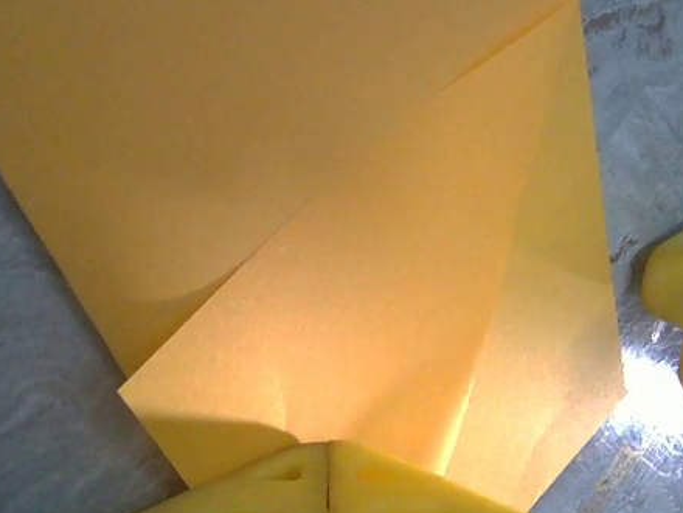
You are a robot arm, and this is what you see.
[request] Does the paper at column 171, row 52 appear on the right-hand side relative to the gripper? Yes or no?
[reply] No
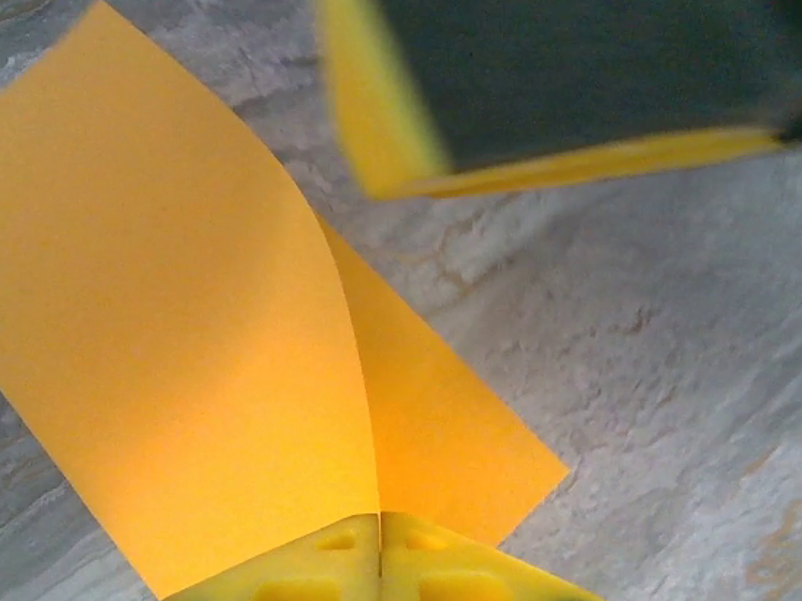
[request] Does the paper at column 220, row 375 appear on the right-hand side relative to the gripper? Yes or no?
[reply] No
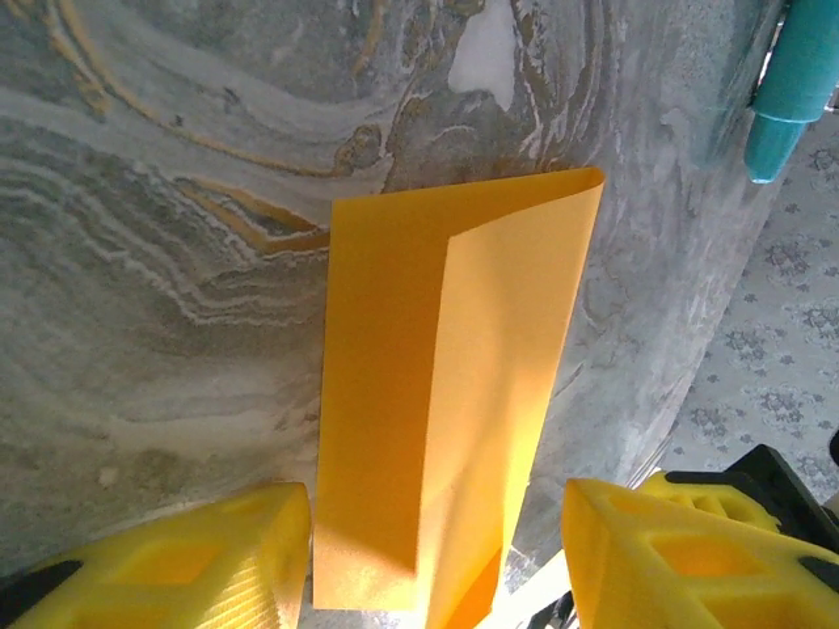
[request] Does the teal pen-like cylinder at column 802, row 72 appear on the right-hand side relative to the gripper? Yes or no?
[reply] Yes
